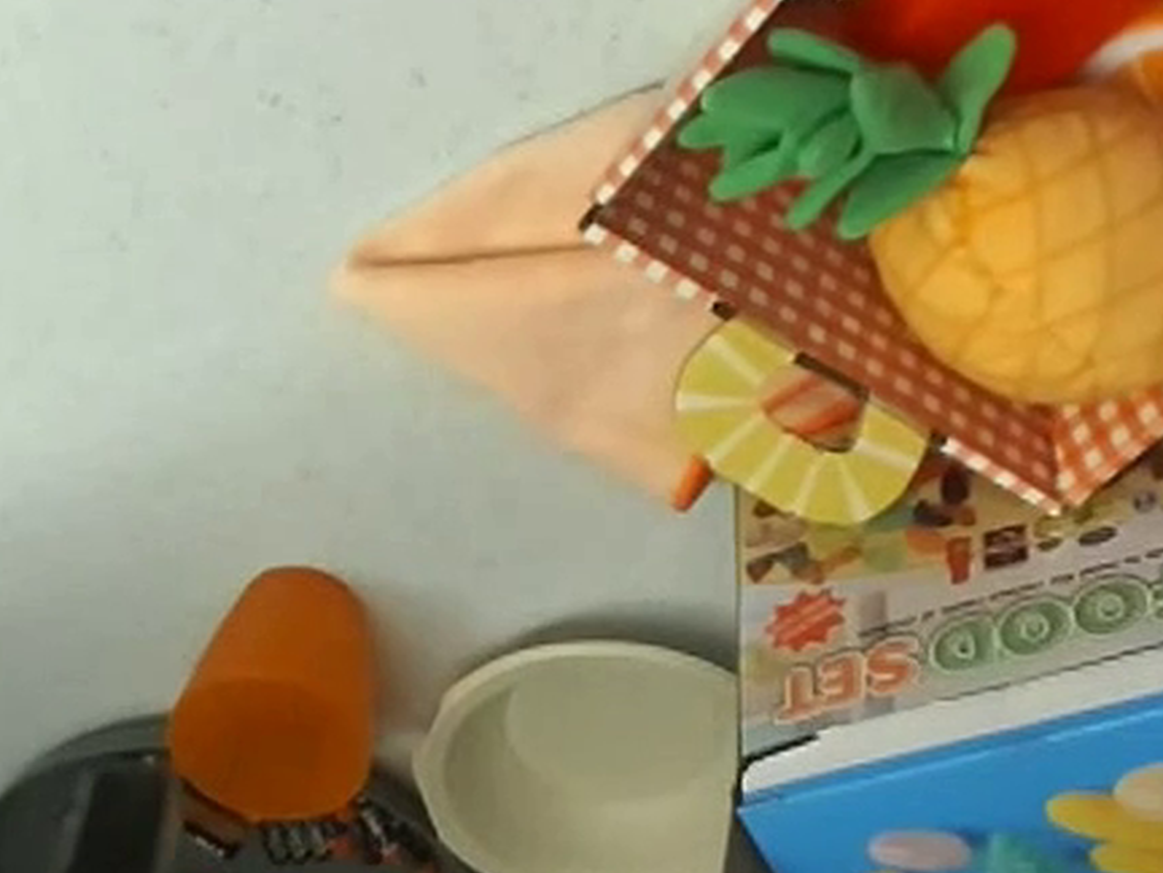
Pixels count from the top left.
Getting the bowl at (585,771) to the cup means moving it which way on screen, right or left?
left
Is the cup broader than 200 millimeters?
no
